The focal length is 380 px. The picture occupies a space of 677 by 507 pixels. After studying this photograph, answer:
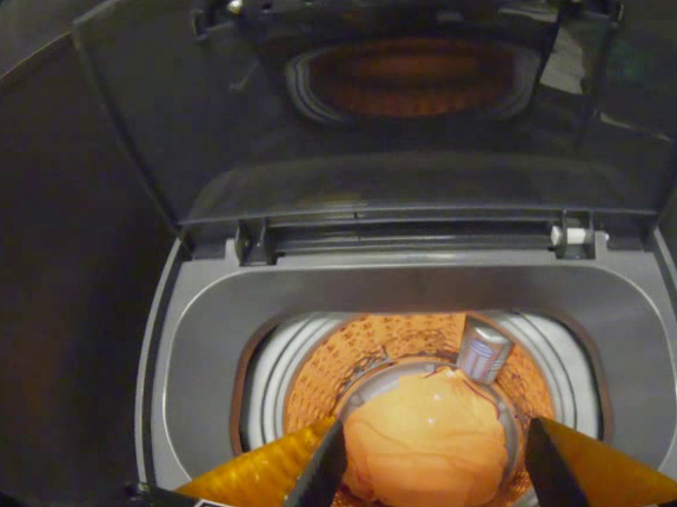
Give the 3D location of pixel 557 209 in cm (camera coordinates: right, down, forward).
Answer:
(13.9, -3.5, 21.5)

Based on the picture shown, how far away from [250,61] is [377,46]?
0.220ft

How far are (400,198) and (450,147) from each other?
0.165ft

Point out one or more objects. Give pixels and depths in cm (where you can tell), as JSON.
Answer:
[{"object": "clothes", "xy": [425, 445]}, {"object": "washing machine", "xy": [188, 368], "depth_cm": 23.0}, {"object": "lid", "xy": [413, 86], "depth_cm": 17.4}, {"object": "small grey-and-white fitting", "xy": [484, 351]}, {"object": "drum", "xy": [390, 345], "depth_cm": 28.0}]

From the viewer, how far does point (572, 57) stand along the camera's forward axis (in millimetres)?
138

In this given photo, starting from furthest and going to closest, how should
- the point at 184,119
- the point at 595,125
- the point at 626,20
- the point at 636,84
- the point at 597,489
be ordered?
1. the point at 184,119
2. the point at 595,125
3. the point at 636,84
4. the point at 626,20
5. the point at 597,489

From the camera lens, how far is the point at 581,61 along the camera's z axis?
5.46 inches

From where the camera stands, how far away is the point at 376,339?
28.0 cm

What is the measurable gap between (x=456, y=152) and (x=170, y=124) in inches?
6.99

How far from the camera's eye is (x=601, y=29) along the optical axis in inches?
4.71

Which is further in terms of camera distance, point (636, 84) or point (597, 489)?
point (636, 84)

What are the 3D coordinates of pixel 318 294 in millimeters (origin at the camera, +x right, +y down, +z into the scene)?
(-14, 32, 262)

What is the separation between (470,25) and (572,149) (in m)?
0.103

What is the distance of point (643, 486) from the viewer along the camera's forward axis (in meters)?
0.062

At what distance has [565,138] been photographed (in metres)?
0.176

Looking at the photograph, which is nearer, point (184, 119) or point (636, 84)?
point (636, 84)

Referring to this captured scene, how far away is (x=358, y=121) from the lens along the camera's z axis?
0.650 feet

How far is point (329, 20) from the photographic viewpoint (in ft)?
0.495
